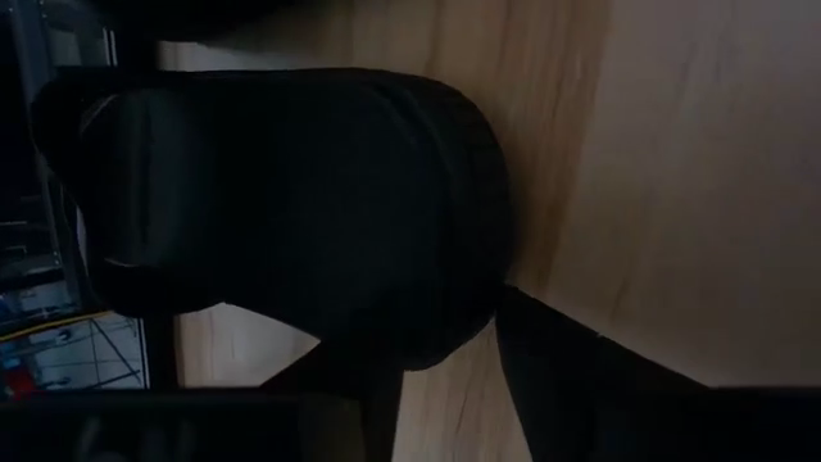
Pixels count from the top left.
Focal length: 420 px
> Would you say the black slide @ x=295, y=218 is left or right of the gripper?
Left, judging by the image.
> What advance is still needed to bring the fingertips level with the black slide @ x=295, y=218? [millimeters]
I'd say 28 mm.
